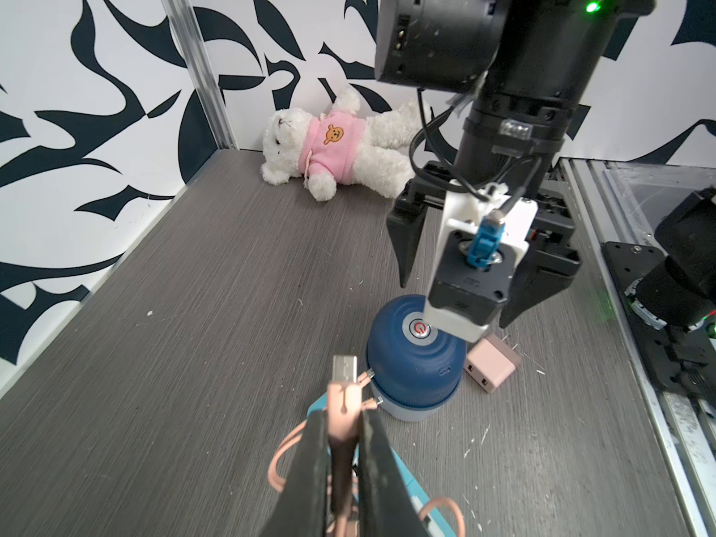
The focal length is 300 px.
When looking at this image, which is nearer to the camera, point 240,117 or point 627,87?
point 627,87

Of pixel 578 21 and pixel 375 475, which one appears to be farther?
pixel 578 21

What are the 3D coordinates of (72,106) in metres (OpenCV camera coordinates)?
(-0.414, -0.220, 0.400)

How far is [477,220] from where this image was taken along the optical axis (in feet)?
0.618

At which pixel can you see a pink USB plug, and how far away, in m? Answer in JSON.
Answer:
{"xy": [343, 372], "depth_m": 0.094}

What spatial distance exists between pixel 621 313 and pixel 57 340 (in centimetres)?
73.8

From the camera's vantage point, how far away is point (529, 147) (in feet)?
0.579

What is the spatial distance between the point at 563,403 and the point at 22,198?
0.689m

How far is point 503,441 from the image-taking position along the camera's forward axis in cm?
31.5

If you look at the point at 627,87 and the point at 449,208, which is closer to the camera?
the point at 449,208

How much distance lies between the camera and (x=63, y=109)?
39.0cm

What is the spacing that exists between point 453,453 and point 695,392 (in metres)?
0.261

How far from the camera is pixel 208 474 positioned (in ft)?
0.959

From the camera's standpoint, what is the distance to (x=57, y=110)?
1.255ft

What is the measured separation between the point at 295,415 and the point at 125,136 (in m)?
0.516

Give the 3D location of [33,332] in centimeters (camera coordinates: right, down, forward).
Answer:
(-45.1, 8.3, 38.9)

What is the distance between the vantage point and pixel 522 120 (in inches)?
6.73

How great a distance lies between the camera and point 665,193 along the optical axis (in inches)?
21.04
